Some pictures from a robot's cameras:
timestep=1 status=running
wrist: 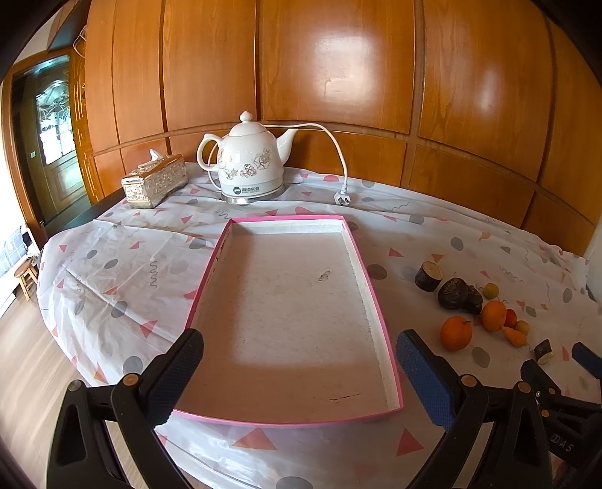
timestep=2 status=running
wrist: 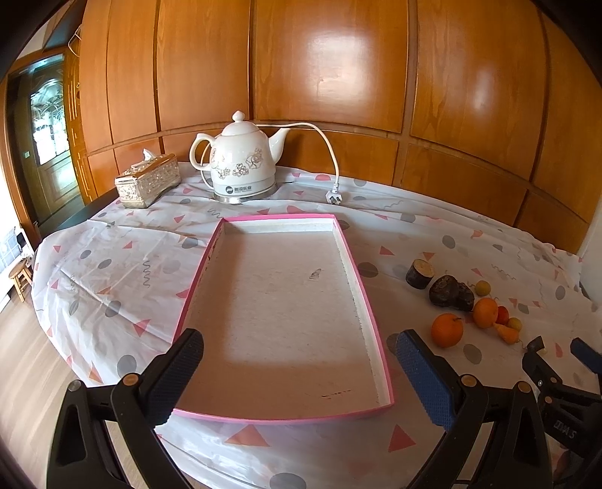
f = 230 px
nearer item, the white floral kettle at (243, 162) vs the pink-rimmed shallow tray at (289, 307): pink-rimmed shallow tray
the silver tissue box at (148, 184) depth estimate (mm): 475
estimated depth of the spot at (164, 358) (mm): 76
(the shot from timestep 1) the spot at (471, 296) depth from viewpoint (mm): 240
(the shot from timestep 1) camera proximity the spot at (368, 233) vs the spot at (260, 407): spot at (260, 407)
